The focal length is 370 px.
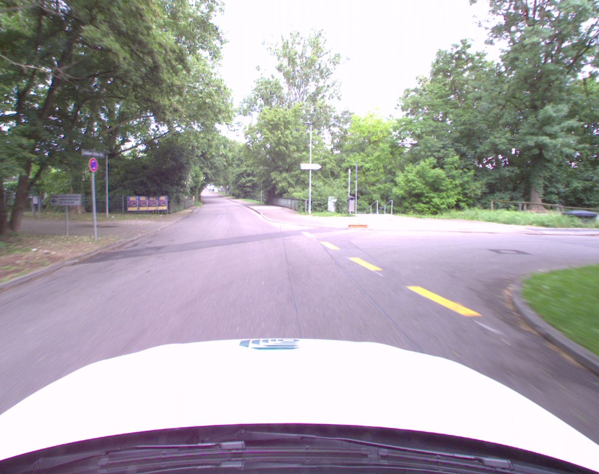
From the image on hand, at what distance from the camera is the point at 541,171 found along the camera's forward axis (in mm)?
28521

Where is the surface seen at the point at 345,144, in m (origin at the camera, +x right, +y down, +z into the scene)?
(6.30, -13.12, 52.27)

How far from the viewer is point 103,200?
976 inches

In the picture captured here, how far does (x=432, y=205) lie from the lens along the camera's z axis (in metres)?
27.5

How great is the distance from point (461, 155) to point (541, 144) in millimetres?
5546

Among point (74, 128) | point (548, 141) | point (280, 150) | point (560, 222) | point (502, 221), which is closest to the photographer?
point (74, 128)

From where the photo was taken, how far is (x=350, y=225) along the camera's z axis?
17330 millimetres

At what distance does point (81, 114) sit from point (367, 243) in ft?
35.2

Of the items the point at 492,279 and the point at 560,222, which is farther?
the point at 560,222

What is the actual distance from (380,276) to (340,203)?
1834 cm

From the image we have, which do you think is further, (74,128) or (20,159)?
(74,128)

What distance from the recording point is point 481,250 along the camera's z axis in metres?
10.5

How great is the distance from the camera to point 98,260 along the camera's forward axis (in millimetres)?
8577

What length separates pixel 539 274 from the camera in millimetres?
7087

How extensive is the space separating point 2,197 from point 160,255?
19.1 feet

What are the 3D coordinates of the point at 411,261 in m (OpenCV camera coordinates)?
(2.54, 0.52, 8.96)

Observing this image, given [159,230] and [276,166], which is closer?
[159,230]

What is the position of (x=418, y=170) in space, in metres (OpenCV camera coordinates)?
(8.56, -4.93, 27.87)

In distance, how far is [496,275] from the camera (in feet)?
24.9

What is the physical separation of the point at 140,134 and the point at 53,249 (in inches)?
983

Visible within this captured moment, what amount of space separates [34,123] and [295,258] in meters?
9.53

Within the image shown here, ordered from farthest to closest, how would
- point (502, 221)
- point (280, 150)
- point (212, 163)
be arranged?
1. point (212, 163)
2. point (280, 150)
3. point (502, 221)

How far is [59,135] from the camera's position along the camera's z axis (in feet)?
39.8
